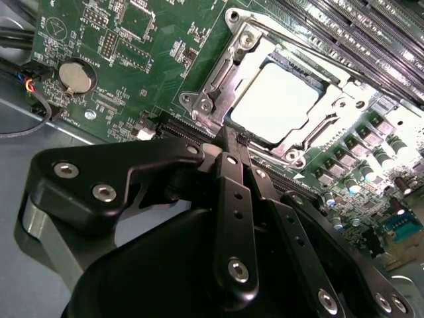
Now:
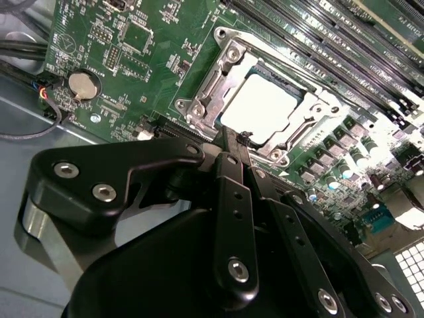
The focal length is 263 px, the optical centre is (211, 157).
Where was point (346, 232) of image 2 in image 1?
[365, 239]
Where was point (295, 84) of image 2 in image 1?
[316, 75]
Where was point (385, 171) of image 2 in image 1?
[412, 174]
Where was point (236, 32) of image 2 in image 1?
[251, 14]
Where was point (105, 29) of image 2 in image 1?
[99, 11]
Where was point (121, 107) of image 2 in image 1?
[119, 102]
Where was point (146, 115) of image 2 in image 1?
[147, 111]
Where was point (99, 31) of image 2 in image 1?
[93, 14]
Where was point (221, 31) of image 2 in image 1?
[233, 13]
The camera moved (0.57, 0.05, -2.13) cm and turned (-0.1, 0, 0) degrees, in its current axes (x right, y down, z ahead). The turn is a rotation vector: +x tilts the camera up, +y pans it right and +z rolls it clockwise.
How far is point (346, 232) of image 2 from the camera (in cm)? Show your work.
In image 1: (365, 239)
Lens distortion: small
Without the rotation = (365, 239) rotated by (0.1, 0, 0) degrees = (365, 238)
Parallax in x = 365 − 346 = 19 px
Pixels from centre = 365 − 211 = 154 px
Depth = (focal length × move right − pixels from centre × move ahead) ÷ parallax = (263 × 0.57 − 154 × (-2.13)) ÷ 19 = (149.91 − (-328.02)) ÷ 19 = 477.93 ÷ 19 = 25.2 cm
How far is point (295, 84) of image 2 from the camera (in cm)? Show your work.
In image 1: (316, 75)
Lens distortion: small
Without the rotation = (316, 75) rotated by (0.1, 0, 0) degrees = (316, 74)
Parallax in x = 316 − 295 = 21 px
Pixels from centre = 316 − 211 = 105 px
Depth = (focal length × move right − pixels from centre × move ahead) ÷ parallax = (263 × 0.57 − 105 × (-2.13)) ÷ 21 = (149.91 − (-223.65)) ÷ 21 = 373.56 ÷ 21 = 17.8 cm
